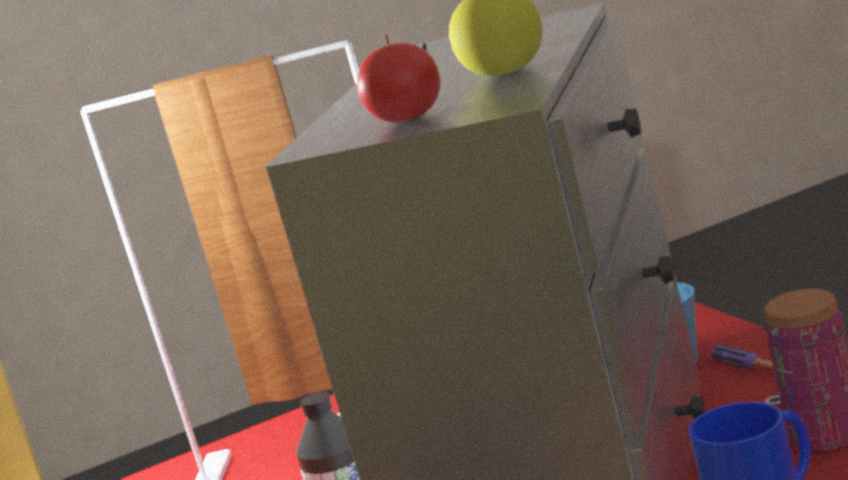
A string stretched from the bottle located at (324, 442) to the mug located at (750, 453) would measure 0.43 m.
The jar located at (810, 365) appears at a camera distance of 1.49 m.
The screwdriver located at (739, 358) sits 1.76 m from the camera.
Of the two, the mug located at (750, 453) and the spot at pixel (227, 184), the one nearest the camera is the mug located at (750, 453).
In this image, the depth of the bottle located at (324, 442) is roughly 1.54 m.
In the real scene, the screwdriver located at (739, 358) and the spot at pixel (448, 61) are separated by 0.51 m, point to point.
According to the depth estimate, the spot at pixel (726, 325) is 1.90 m from the camera.
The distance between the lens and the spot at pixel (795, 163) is 5.15 m.
